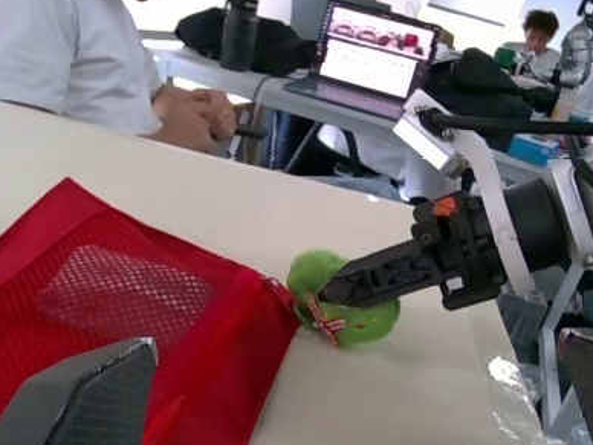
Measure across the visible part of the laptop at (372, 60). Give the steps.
Real size ~ 28.0 cm
Edges: (318, 45), (426, 76)
Size in pixels = sqrt((426 - 318)**2 + (76 - 45)**2) = 112 px
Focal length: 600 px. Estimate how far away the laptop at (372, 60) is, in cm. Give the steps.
Distance = focal length * real size / size in pixels = 600 * 28.0 / 112 = 150.0 cm
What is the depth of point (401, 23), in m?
1.41
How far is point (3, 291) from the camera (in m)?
0.31
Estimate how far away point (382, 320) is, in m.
0.37
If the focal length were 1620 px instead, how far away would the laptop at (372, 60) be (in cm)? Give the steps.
Distance = focal length * real size / size in pixels = 1620 * 28.0 / 112 = 405.0 cm
